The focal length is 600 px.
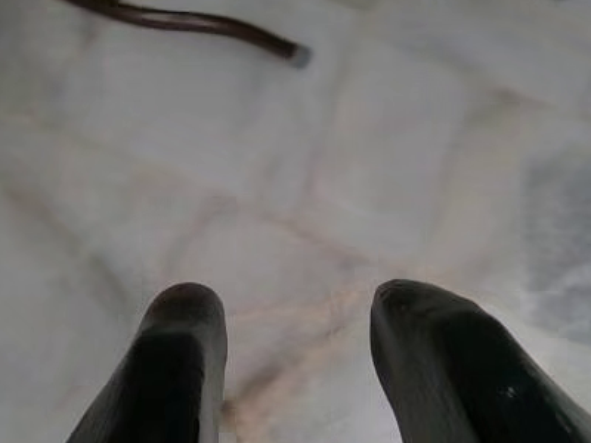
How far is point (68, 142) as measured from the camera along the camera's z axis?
772mm

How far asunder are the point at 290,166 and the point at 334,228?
0.310 ft

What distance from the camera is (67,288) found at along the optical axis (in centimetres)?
69.1

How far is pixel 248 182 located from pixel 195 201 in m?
0.068

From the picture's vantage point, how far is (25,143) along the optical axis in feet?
2.548

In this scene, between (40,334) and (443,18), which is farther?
(443,18)

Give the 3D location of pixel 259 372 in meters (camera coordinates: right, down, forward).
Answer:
(-0.040, 0.168, 0.649)

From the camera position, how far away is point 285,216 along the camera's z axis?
704mm

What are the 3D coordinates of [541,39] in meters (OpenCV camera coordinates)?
(0.320, -0.237, 0.835)

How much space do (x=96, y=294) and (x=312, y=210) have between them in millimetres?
273

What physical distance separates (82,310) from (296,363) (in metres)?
0.258

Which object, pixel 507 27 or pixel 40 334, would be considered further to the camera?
pixel 507 27

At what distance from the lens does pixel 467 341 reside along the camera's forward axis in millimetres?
73

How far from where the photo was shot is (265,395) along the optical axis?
0.641 metres

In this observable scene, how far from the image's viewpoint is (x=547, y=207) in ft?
2.323

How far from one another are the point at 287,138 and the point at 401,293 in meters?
0.656

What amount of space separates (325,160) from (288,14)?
0.230m

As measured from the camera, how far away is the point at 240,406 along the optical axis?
0.638 m

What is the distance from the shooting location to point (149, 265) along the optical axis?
69.2 cm

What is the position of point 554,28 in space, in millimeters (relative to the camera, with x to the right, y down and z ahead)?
(340, -253, 844)
